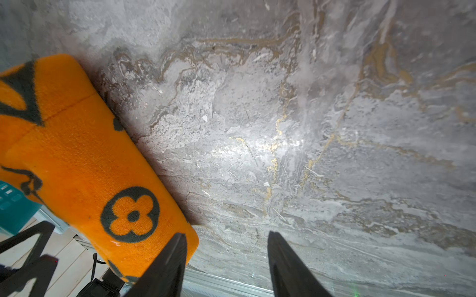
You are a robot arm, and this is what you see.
<question>Would moving the gripper 0.034 m in its pointing direction leave it still before the fabric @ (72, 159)?</question>
<answer>yes</answer>
<question>What vertical offset, in the gripper frame, lies between the fabric and the gripper's approach axis?</question>
<answer>up by 0.012 m</answer>
<question>For alignment with the fabric, what lateral step should the arm take?</question>
<answer>left by 0.143 m</answer>
